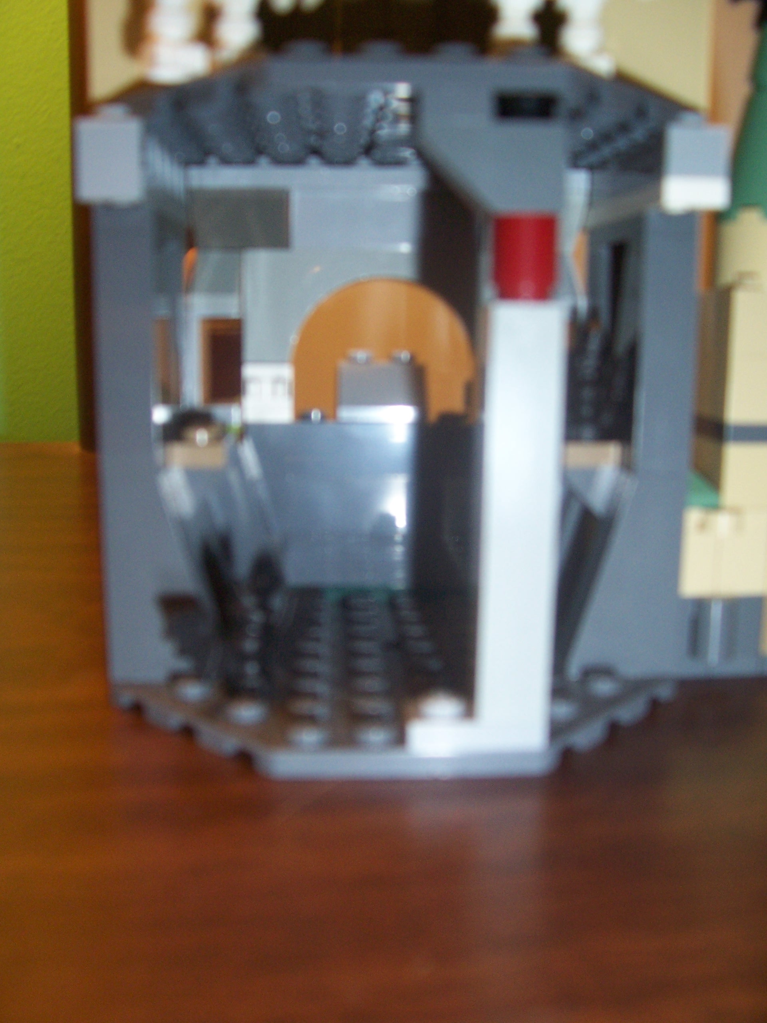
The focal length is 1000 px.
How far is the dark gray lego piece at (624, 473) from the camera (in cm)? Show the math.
Opposite edges: (636, 217), (624, 676)
Physical size: about 6.5 cm
Size in pixels = sqrt((636 - 624)^2 + (676 - 217)^2) = 459 px
Depth = focal length * physical size / size in pixels = 1000 * 6.5 / 459 = 14.2 cm
